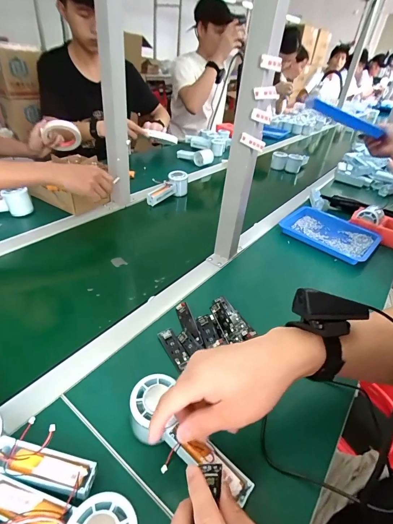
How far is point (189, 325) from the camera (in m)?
0.461
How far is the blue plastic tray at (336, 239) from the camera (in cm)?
76.0
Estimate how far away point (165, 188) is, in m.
0.830
